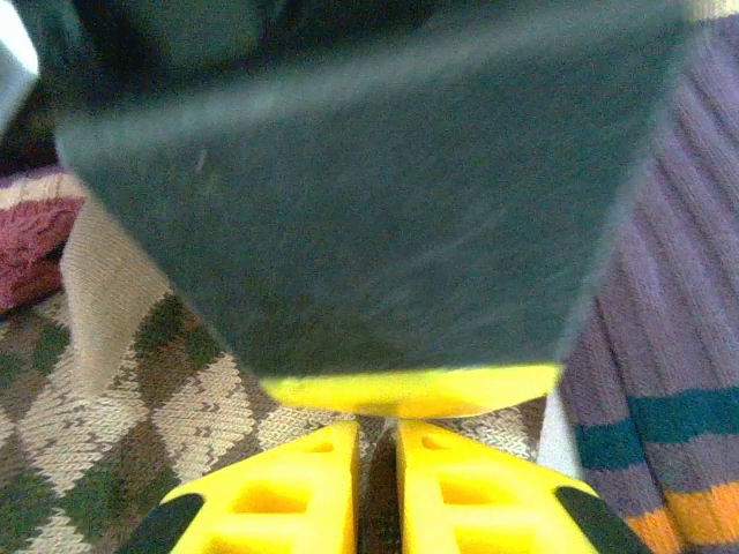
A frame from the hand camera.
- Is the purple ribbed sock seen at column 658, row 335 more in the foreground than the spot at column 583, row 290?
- no
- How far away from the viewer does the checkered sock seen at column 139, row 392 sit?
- 0.118 meters
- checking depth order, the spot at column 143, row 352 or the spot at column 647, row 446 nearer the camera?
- the spot at column 647, row 446
